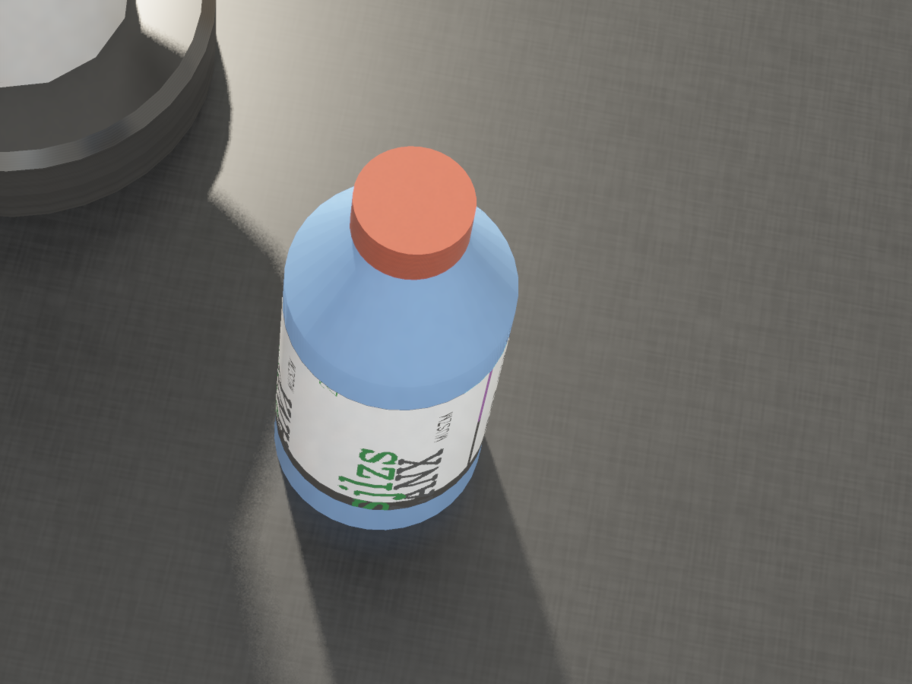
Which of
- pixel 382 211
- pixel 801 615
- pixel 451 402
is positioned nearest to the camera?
pixel 382 211

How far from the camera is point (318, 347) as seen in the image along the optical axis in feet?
2.005

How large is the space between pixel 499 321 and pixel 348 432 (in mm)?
54

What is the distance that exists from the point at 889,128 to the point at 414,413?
22.6 centimetres

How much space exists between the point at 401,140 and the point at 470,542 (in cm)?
13.4

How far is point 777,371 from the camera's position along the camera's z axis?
0.730 meters

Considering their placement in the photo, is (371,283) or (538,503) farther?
(538,503)

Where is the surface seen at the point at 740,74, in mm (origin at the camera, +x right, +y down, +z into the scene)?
(91, -85, 776)

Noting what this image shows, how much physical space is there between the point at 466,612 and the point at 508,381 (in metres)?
0.074

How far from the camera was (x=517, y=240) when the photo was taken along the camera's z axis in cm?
74.2

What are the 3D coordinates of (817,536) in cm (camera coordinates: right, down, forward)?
(10.5, 5.7, 70.7)

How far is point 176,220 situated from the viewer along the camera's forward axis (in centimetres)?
73.4

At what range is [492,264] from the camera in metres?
0.613

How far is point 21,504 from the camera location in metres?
0.689

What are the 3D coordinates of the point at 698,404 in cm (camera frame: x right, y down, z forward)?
(7.2, 1.9, 72.3)

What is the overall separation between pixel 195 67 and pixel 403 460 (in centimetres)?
14.8

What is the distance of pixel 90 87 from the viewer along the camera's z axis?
2.332 ft

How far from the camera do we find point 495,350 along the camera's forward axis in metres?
0.618

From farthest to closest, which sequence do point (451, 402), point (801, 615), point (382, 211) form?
point (801, 615), point (451, 402), point (382, 211)

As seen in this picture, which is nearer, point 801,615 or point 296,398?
point 296,398

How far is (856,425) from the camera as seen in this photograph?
2.376 ft

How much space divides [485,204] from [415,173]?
0.520 feet
